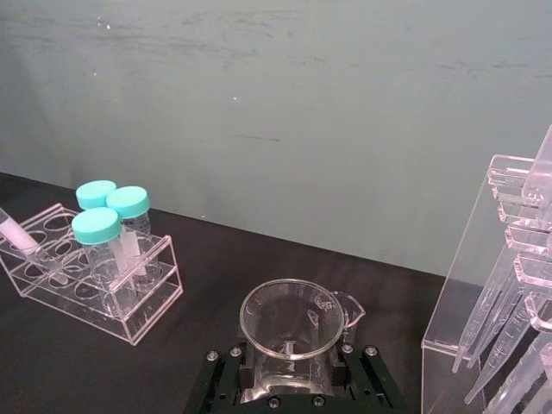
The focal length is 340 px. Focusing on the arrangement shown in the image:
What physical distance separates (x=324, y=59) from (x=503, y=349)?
585mm

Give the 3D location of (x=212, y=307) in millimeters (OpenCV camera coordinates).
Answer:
(-63, 101, 345)

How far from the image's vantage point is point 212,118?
80.6 centimetres

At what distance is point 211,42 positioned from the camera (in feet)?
2.317

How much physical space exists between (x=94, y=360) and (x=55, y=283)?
0.394 feet

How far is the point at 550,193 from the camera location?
0.533ft

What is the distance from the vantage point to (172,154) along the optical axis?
0.913 metres

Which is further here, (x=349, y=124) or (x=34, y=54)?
(x=34, y=54)

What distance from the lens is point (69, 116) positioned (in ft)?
3.200

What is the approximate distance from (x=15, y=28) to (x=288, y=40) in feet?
2.439

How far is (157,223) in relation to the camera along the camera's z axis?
47.0cm

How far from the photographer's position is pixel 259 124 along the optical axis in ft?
2.526

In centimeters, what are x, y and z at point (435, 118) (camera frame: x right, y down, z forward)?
(30.0, -16.7, 62.8)

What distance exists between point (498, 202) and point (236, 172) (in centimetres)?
71.9

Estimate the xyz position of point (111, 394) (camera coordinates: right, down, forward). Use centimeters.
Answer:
(-13.1, 15.0, 27.1)

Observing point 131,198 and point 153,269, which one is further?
point 153,269

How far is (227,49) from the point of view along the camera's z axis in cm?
70.2

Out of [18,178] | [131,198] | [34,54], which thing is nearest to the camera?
[131,198]

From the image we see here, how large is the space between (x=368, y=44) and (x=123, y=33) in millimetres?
548

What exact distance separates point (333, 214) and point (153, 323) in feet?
1.900

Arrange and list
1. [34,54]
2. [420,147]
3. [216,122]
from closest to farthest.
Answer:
[420,147] → [216,122] → [34,54]

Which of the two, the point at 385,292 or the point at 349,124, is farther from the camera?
the point at 349,124

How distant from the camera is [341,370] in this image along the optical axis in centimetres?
13.5
